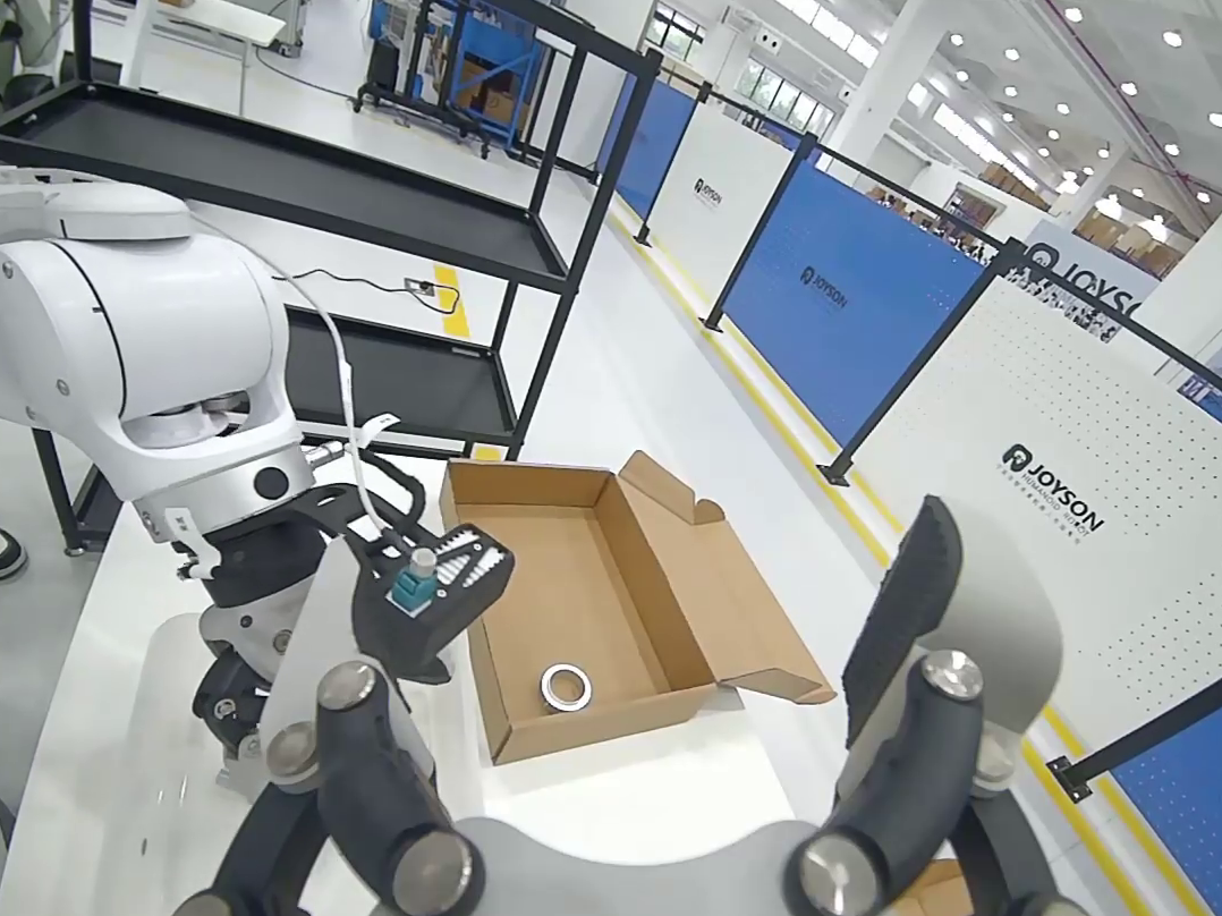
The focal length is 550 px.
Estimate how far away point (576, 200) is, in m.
3.473
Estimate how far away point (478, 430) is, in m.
1.041
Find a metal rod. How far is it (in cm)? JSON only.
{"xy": [806, 143], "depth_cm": 244.0}
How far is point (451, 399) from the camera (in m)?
1.071
